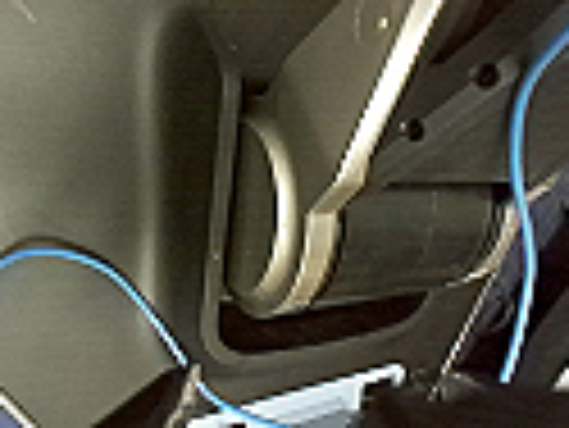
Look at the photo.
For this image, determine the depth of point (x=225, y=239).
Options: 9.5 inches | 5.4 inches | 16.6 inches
9.5 inches
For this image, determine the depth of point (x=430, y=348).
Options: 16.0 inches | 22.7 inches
16.0 inches
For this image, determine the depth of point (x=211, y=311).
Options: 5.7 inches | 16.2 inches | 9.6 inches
9.6 inches
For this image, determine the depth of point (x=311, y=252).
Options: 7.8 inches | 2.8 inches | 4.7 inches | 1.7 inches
7.8 inches
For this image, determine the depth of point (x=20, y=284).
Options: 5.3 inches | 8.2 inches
8.2 inches
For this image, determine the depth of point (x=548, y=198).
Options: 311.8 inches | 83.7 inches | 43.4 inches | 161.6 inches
43.4 inches
